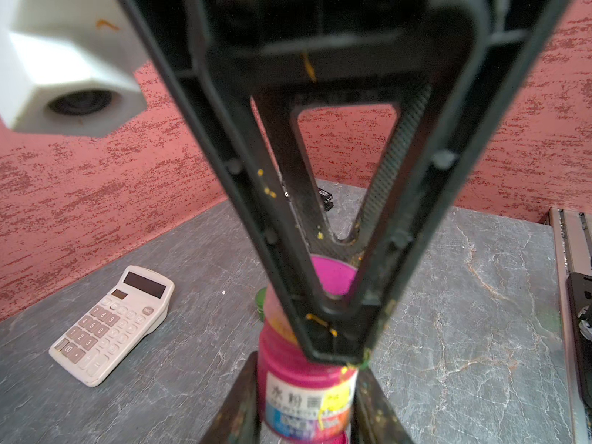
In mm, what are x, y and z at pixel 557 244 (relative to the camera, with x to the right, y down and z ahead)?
(455, 36, 419)

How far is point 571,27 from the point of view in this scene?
0.387 m

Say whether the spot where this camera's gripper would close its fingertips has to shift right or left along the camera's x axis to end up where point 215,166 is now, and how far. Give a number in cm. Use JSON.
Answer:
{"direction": "left", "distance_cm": 1.8}

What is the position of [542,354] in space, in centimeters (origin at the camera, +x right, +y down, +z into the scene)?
(28.6, 14.4, 28.0)

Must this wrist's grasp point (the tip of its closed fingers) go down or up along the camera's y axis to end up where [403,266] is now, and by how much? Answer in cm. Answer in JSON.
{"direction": "up", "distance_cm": 4.2}

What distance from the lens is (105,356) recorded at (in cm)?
33.1

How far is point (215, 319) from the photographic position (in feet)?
1.240

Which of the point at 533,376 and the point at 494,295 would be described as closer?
the point at 533,376

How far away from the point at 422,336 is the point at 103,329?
439 millimetres

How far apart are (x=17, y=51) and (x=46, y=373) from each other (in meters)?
0.443

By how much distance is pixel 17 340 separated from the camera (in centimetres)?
39.3

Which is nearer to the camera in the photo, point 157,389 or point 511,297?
point 157,389

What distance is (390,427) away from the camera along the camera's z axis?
0.198 feet

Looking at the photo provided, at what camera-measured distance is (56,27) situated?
0.067 m

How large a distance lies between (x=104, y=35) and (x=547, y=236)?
63.6cm

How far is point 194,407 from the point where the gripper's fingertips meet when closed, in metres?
0.263

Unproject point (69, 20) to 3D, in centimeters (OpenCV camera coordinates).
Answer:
(-6.1, -5.1, 6.8)

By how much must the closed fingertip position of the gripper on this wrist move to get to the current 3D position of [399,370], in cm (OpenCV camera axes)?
(11.7, 11.2, 19.1)

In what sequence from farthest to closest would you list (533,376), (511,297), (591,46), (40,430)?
(591,46)
(511,297)
(40,430)
(533,376)

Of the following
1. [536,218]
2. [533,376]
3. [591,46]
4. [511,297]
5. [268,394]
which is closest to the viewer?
[268,394]

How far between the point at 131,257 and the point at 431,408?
0.572m

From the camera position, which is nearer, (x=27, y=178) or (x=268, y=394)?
(x=268, y=394)

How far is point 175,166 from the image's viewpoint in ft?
2.048

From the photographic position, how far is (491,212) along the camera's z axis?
1.902ft

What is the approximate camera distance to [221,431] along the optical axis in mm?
62

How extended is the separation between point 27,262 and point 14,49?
1.927 ft

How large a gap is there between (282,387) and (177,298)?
0.414 m
